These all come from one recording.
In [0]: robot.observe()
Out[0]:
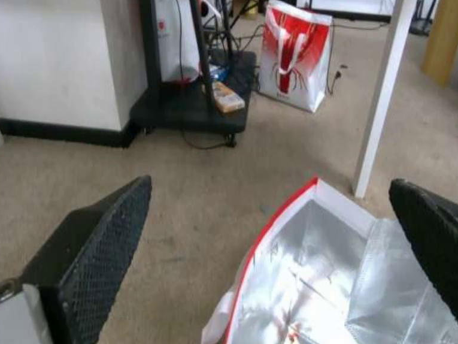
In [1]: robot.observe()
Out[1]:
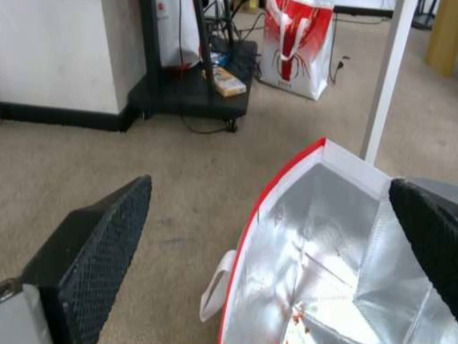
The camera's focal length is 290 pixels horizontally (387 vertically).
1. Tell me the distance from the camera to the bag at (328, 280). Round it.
18 inches
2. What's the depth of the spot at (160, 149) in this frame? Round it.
38 inches
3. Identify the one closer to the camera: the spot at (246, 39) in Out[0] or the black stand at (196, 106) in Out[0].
The black stand at (196, 106) in Out[0]
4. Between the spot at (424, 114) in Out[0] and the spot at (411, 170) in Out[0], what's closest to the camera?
The spot at (411, 170) in Out[0]
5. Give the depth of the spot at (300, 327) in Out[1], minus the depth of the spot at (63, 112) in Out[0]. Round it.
-20 inches
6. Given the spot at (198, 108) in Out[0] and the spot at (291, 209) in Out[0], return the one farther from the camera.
The spot at (198, 108) in Out[0]
